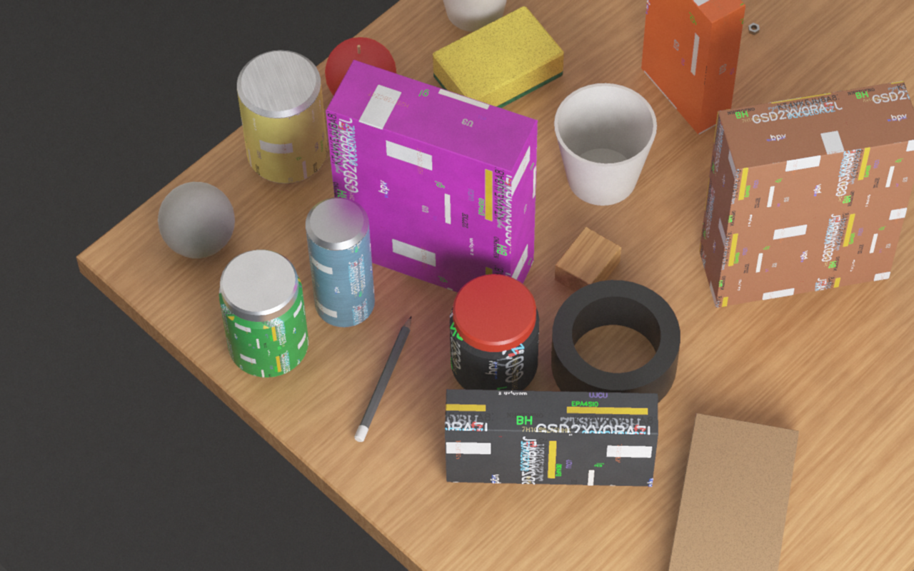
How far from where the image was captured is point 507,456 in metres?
2.018

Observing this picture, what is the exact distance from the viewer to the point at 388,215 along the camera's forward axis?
2.100m

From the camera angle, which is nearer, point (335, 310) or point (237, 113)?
point (335, 310)

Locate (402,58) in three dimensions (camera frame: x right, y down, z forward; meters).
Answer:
(-0.051, -0.214, 2.299)

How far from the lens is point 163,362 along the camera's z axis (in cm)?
298.9

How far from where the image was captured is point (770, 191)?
2.004 metres

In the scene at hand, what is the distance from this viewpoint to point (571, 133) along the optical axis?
7.224ft

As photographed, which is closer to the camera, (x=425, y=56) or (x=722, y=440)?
(x=722, y=440)

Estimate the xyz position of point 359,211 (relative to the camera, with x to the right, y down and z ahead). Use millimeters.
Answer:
(-82, -62, 2047)

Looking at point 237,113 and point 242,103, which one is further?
point 237,113

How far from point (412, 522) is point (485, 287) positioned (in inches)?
8.13

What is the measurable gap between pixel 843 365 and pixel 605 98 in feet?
1.048

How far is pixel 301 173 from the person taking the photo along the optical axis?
7.257 feet

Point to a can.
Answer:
(283, 116)

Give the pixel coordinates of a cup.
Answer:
(604, 140)

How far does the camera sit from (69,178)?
313.6 centimetres

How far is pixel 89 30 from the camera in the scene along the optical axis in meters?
3.262

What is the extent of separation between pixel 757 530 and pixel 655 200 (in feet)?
1.160

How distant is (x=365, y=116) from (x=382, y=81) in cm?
3.8
